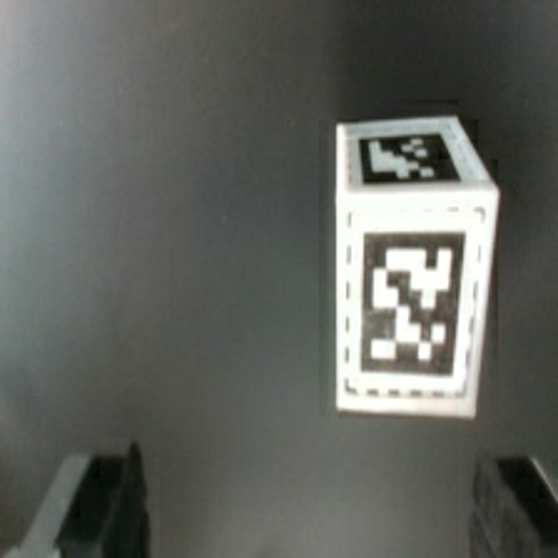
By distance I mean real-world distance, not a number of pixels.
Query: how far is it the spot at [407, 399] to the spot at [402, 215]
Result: 2.5 centimeters.
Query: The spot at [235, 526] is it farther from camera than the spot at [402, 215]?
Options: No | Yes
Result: Yes
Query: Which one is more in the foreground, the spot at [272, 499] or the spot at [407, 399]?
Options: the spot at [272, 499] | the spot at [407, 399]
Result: the spot at [407, 399]
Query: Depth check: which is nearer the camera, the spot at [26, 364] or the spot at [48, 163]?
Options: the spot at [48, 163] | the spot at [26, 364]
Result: the spot at [48, 163]
